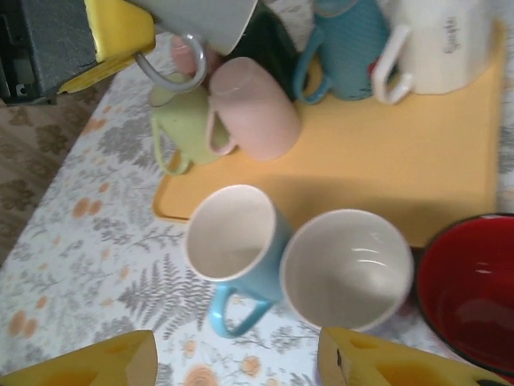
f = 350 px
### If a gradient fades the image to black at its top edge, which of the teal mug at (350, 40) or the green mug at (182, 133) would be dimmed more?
The teal mug.

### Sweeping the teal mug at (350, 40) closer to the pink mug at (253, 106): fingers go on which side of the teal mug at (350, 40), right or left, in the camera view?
Right.

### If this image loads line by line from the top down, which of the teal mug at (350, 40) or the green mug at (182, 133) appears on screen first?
The teal mug.

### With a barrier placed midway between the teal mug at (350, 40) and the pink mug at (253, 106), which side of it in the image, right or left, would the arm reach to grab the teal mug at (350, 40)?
Right.

